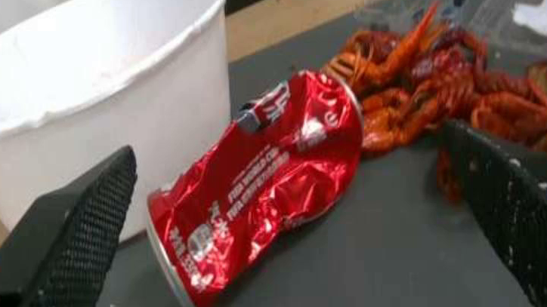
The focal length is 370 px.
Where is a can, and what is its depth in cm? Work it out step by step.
Position in the image: (255, 189)
Edge pixels: (160, 265), (356, 98)
Apparent size = sqrt((356 - 160)**2 + (265 - 98)**2) = 257 px
True size ~ 12.8 cm
Depth = focal length * true size / apparent size = 370 * 12.8 / 257 = 18.4 cm
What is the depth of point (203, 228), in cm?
17.4
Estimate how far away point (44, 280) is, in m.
0.072
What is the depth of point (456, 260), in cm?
18.6
